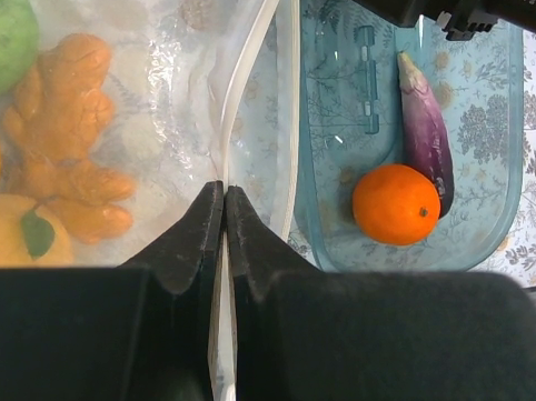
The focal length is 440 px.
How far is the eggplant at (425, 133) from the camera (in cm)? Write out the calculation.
Actual size ≈ 4.1 cm
Edges: (404, 137), (446, 131)
Apparent size = √((446 − 404)² + (137 − 131)²) = 42 px
Distance = focal length × actual size / apparent size = 440 × 4.1 / 42 = 43.0 cm
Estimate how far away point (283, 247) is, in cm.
9.1
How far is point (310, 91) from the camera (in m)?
0.401
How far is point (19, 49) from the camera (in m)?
0.249
